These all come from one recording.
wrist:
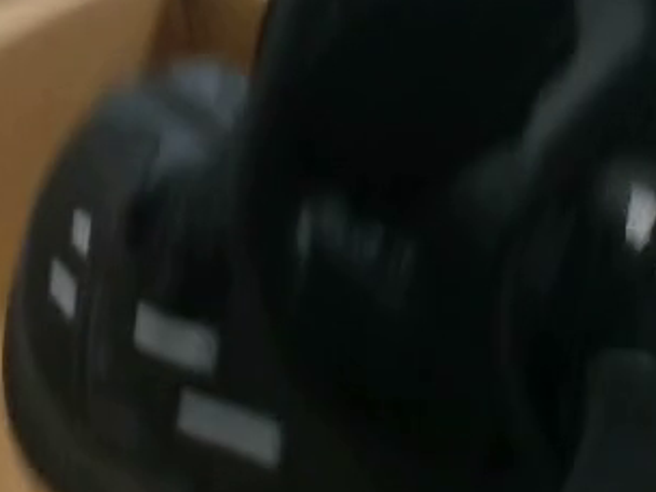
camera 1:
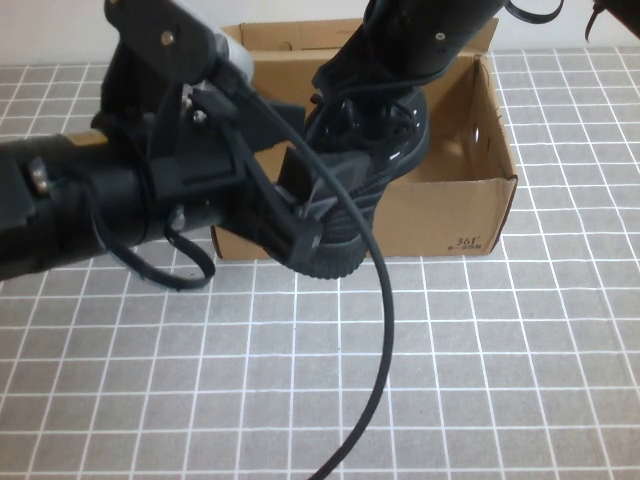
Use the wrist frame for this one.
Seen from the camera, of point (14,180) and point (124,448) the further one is point (14,180).
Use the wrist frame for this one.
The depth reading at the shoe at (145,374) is 21.4 centimeters.
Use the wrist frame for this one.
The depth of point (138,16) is 50.1 centimeters.
